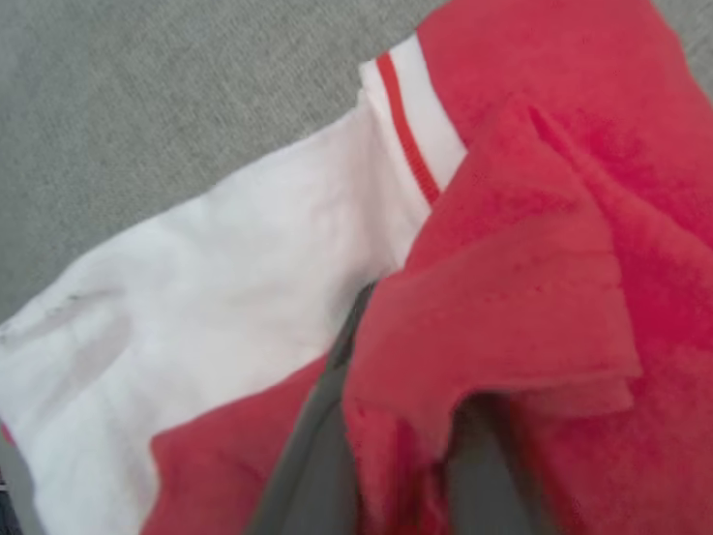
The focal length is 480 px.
1. please estimate depth for the cushion at (154, 22)
A. 0.099 metres
B. 0.152 metres
B
2. Compare the depth of the spot at (307, 164) and the red shirt at (638, 197). Which is farther?
A. the spot at (307, 164)
B. the red shirt at (638, 197)
A
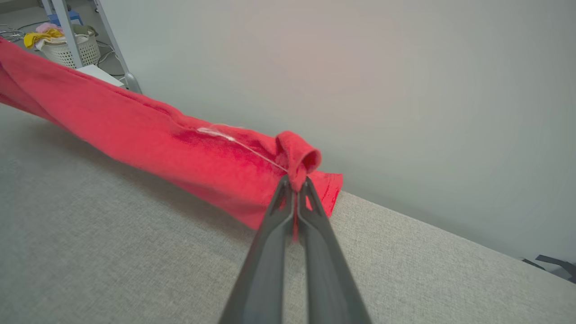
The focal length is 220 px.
3. please estimate depth for the garment at (148, 135)
A. 0.657 metres
B. 0.106 metres
C. 0.357 metres
D. 0.195 metres
D
4. Compare the depth of the spot at (116, 231) and the spot at (484, 177). Which is farther?
A. the spot at (116, 231)
B. the spot at (484, 177)
B
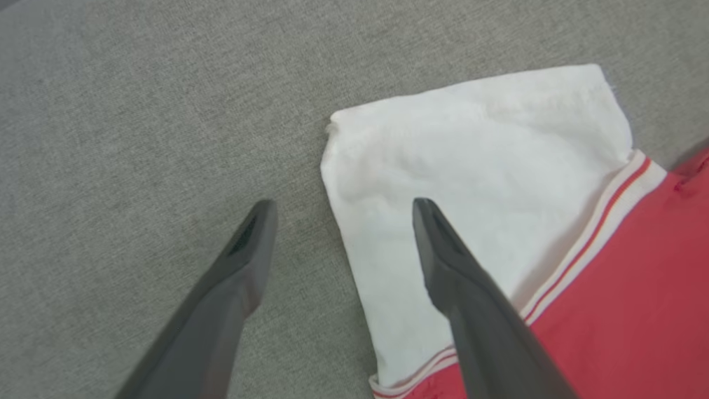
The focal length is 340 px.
5. please estimate depth for the sleeve at (499, 149)
A. 0.316 metres
B. 0.157 metres
C. 0.078 metres
B
6. Compare the depth of the spot at (209, 330) and the spot at (28, 280). Which is farther?
A. the spot at (209, 330)
B. the spot at (28, 280)
B
